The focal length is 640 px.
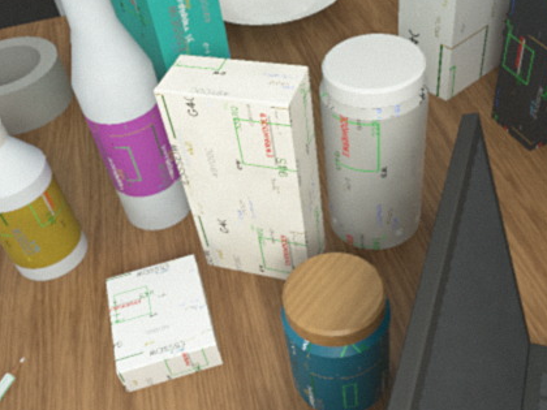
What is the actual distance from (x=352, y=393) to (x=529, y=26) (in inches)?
12.63

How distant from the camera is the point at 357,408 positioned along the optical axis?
40.1cm

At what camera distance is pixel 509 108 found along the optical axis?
0.569m

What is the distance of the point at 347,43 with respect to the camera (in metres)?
0.440

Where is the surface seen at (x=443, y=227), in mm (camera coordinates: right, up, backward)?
(70, -9, -263)

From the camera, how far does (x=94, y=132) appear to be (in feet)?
1.605

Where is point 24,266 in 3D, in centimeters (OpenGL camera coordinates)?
(-20.1, -5.0, -51.8)

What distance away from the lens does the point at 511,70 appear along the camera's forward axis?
550 millimetres

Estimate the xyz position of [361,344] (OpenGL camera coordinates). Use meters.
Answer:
(0.050, -0.079, -0.357)

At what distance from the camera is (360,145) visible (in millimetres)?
428

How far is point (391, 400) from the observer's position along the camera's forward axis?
0.213 m

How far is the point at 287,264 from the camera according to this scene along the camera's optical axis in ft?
1.581

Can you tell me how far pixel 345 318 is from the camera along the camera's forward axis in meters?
0.350
